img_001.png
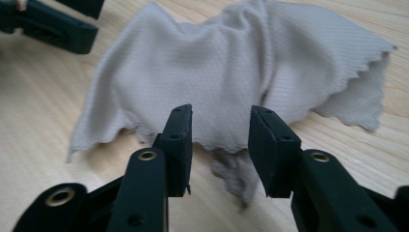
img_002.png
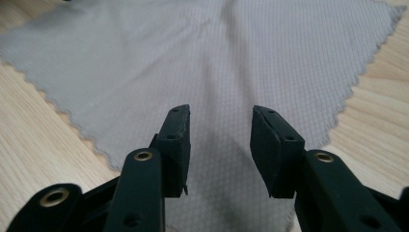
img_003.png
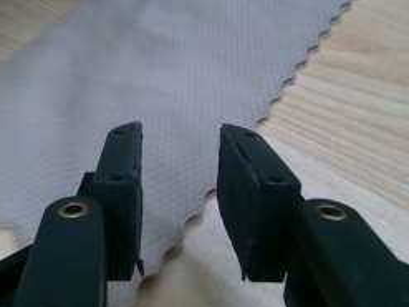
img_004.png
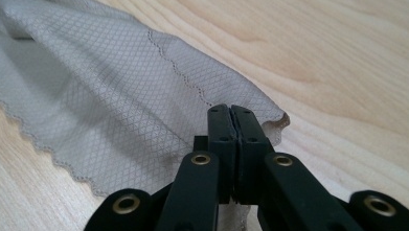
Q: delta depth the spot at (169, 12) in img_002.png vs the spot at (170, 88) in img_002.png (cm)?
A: 4.3
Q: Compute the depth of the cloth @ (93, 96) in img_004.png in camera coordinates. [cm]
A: 11.7
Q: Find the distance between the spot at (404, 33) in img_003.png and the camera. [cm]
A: 20.2
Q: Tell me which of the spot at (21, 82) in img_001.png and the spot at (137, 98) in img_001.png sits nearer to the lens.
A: spot at (137, 98) in img_001.png
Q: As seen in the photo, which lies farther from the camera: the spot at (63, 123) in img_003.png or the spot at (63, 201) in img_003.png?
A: spot at (63, 123) in img_003.png
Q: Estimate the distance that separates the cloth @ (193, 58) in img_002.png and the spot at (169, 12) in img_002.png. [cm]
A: 6.1
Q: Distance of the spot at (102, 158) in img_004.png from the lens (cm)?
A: 10.4
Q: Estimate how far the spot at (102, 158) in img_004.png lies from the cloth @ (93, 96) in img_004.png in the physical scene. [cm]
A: 3.3
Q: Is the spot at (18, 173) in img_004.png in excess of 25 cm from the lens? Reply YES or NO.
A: NO.
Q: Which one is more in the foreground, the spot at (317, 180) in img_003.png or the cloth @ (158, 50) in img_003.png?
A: spot at (317, 180) in img_003.png
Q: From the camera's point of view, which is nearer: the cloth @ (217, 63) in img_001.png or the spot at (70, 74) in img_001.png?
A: cloth @ (217, 63) in img_001.png
